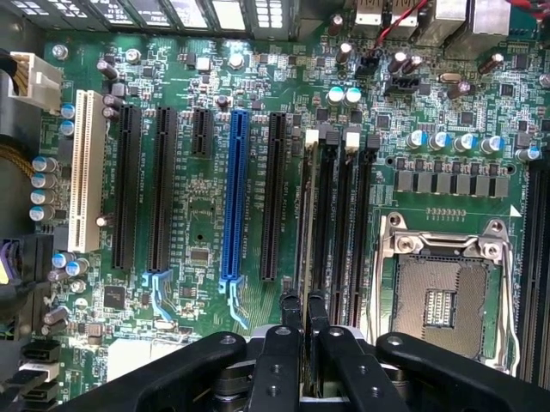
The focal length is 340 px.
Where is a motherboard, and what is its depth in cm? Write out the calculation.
Pixel: (232, 175)
Opposite edges: (33, 217), (527, 188)
Size in the image = √((527 − 33)² + (217 − 188)²) = 495 px
Actual size ≈ 27.3 cm
Distance from the camera = focal length × actual size / size in the image = 340 × 27.3 / 495 = 18.8 cm
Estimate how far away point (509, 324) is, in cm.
18.5
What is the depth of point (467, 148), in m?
0.179
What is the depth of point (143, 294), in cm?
19.2
